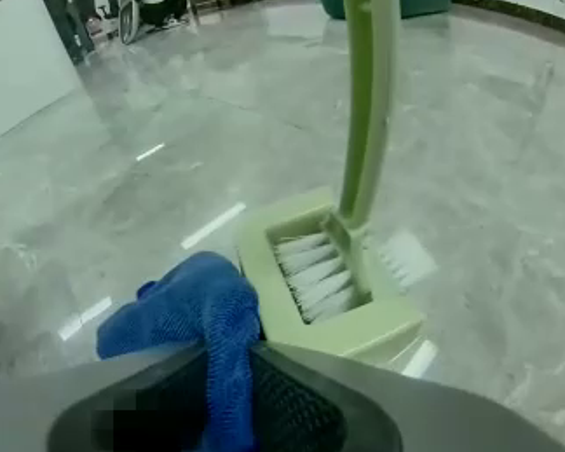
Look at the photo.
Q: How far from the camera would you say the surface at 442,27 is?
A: Approx. 85.4 centimetres.
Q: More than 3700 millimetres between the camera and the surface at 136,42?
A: Nope.
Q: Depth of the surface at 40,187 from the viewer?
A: Approx. 40.1 centimetres.
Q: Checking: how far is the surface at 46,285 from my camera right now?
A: Approx. 24.9 centimetres.
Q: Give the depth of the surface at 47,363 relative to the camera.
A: Approx. 18.7 centimetres.
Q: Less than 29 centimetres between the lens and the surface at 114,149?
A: Nope.
